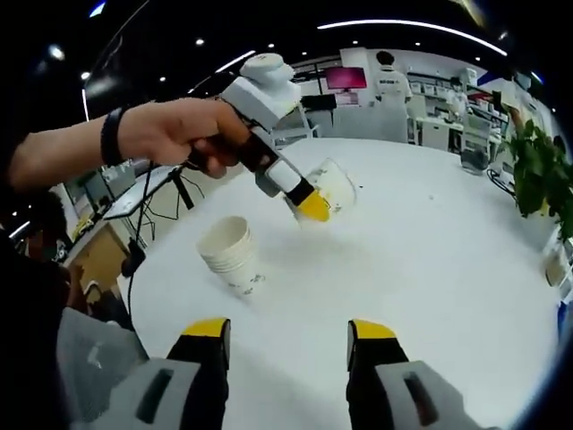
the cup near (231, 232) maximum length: 10.8cm.
